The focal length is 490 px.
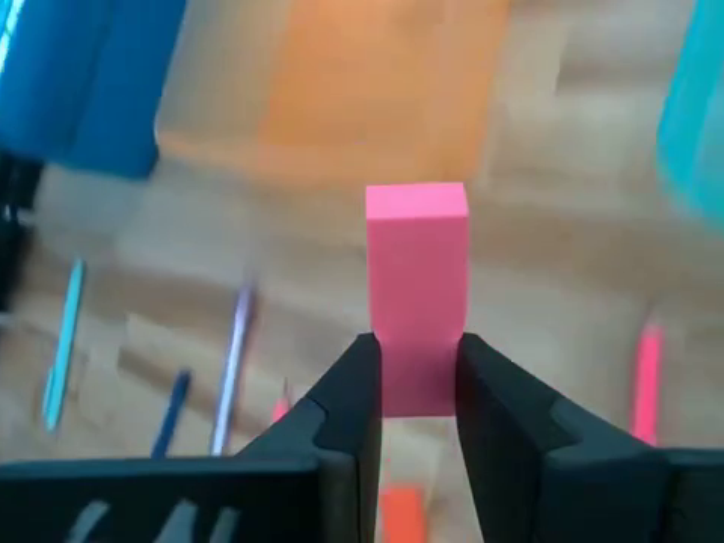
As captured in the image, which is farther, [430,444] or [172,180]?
[172,180]

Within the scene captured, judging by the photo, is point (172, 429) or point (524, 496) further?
point (172, 429)

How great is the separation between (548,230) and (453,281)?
0.15 metres

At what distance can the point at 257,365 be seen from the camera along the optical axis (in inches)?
12.18

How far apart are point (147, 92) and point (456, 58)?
0.26 metres

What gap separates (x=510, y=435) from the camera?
0.07 meters

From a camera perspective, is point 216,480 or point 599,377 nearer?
point 216,480

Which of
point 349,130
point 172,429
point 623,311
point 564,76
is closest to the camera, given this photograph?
point 623,311

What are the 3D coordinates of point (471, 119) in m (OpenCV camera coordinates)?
(0.058, -0.080, 0.258)

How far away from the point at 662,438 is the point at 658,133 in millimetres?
128

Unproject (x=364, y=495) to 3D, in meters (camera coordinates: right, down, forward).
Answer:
(0.000, 0.030, 0.065)

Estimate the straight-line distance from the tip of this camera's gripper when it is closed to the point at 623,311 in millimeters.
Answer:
135

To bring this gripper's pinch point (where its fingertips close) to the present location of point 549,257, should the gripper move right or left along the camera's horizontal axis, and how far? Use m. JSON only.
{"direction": "right", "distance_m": 0.073}

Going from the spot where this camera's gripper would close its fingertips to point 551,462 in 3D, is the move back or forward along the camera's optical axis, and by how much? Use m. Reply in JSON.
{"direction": "back", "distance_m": 0.051}

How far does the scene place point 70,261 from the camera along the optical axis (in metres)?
0.46

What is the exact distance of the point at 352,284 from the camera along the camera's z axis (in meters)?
0.28

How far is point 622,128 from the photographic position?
0.709 ft

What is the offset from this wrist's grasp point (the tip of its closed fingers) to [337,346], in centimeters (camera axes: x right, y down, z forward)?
(-2.8, 2.4, 17.0)

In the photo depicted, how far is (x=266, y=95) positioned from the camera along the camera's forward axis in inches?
13.76

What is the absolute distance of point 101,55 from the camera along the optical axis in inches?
14.23

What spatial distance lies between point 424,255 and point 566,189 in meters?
0.16

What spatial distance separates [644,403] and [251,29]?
1.170ft

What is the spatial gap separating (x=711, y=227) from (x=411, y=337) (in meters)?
0.16

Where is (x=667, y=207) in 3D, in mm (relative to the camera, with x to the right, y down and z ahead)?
(129, -27, 201)

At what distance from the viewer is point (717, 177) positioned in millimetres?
193

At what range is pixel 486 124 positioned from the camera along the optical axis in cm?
25.2

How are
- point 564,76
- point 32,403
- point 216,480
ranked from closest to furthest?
point 216,480, point 564,76, point 32,403
